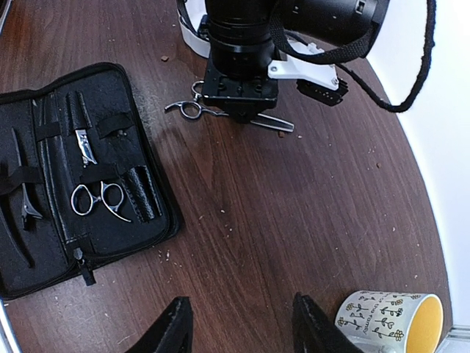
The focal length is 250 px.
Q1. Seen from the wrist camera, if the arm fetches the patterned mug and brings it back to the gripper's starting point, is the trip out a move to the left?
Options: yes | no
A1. no

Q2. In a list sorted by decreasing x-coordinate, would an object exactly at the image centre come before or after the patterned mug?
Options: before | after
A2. after

